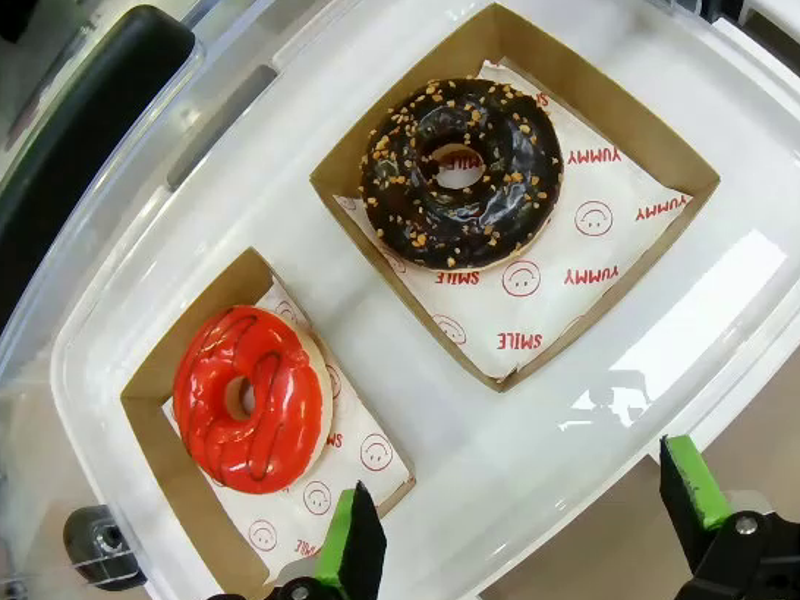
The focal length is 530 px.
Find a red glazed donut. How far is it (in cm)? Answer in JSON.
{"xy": [254, 452], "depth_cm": 23.5}
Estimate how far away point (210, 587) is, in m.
0.26
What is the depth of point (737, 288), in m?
0.22
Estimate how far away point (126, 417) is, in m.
0.29
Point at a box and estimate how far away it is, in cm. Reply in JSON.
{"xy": [495, 34], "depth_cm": 24.4}
